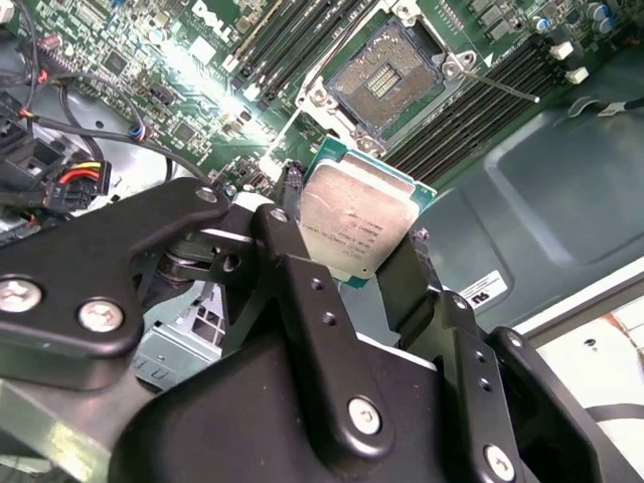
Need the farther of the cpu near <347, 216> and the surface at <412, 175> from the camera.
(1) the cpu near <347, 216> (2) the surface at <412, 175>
2

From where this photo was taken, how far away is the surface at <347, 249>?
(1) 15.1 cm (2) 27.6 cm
1

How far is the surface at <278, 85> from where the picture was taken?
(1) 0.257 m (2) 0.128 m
1

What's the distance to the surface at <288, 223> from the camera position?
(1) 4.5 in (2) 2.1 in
1

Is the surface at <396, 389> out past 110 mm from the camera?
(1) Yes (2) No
2

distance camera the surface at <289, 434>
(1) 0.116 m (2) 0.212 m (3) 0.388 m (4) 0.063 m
4

